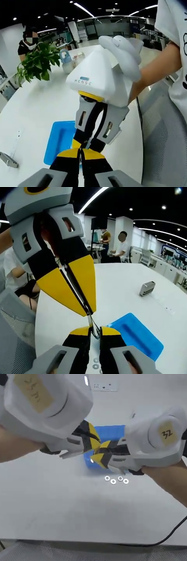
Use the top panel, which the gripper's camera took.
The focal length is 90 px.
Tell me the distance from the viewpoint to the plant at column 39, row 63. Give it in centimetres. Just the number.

45.6

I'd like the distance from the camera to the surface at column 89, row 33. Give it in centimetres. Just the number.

460.1

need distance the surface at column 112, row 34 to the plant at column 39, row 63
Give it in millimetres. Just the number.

5693

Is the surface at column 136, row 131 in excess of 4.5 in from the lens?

Yes.

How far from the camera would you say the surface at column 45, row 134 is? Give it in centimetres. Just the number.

32.3

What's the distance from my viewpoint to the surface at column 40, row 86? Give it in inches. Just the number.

26.0

